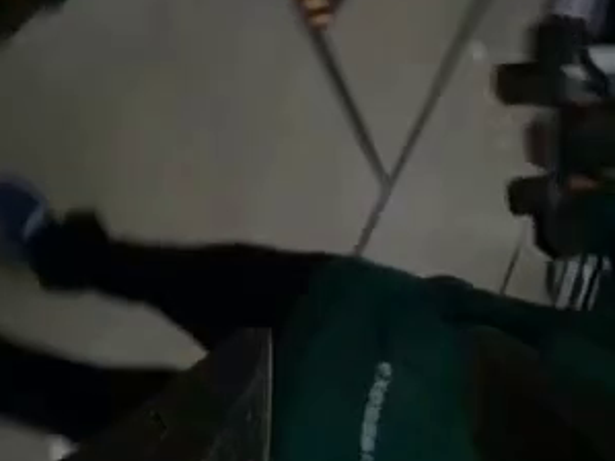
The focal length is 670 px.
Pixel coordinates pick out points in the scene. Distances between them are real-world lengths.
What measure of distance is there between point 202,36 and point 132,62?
225mm

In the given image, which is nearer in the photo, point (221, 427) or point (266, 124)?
point (221, 427)

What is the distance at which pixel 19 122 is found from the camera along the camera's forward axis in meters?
1.282

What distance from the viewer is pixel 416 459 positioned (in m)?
0.512

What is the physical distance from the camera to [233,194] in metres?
1.838

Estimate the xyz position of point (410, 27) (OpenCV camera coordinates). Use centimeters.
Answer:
(38.0, -74.8, 247.1)

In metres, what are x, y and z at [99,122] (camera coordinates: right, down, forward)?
(-0.446, -0.231, 1.435)

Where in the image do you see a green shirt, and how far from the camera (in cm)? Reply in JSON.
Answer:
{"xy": [402, 412], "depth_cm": 53.2}

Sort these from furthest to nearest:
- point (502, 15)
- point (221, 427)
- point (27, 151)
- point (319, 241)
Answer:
point (502, 15), point (319, 241), point (27, 151), point (221, 427)

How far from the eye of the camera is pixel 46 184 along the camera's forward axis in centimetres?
135.9

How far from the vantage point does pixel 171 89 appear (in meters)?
1.581

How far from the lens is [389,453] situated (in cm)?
52.0

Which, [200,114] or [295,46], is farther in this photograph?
[295,46]

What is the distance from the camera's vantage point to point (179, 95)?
1610 millimetres

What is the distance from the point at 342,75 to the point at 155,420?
2161 millimetres

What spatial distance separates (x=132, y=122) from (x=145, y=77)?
106 millimetres

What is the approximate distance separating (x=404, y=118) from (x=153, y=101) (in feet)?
4.140

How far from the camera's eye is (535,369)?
0.085 m
